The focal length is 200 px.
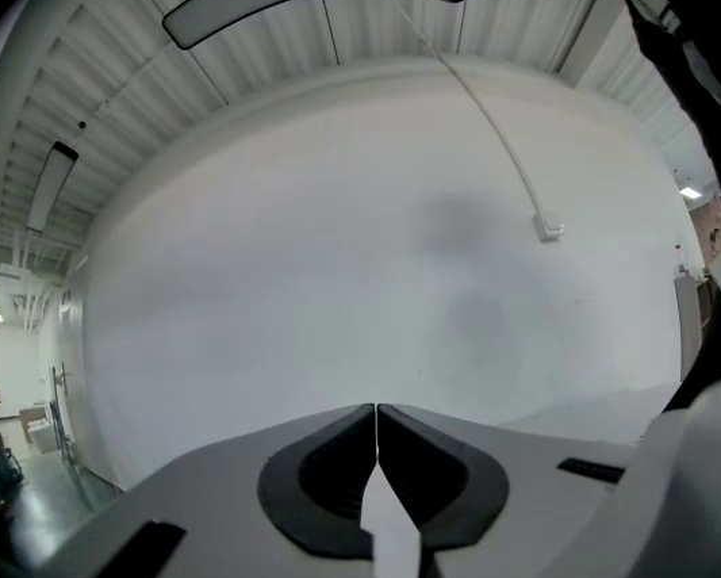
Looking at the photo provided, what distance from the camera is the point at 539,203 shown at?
18.34 inches

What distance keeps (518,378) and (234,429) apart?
860mm

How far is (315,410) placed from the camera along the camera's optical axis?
0.493 m

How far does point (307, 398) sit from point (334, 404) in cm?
7.7

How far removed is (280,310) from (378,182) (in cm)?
46.3

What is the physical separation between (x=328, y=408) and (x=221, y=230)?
68.6 cm

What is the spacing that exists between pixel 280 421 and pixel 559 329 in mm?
827

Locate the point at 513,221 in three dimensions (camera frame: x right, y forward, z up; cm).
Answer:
(42.6, 47.4, 20.0)

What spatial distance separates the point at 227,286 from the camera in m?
0.610

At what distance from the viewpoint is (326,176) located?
1.982 ft

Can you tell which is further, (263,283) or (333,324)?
(263,283)

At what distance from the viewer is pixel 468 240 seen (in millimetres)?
488

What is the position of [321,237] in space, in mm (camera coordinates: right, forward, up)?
(-111, 567, 145)

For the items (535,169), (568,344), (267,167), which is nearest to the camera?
(568,344)

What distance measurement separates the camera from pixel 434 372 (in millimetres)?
450

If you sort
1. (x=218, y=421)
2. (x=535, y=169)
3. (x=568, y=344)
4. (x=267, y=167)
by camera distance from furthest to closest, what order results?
(x=267, y=167) > (x=218, y=421) > (x=535, y=169) > (x=568, y=344)

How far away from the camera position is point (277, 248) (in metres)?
0.590

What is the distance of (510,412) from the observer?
0.389 m

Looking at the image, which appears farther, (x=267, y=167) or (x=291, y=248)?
(x=267, y=167)

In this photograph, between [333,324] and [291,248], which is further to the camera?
[291,248]

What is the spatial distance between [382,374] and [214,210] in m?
0.827

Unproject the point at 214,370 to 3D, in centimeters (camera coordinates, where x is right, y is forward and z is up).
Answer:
(-48.7, 57.4, -25.8)

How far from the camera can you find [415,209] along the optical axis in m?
0.530
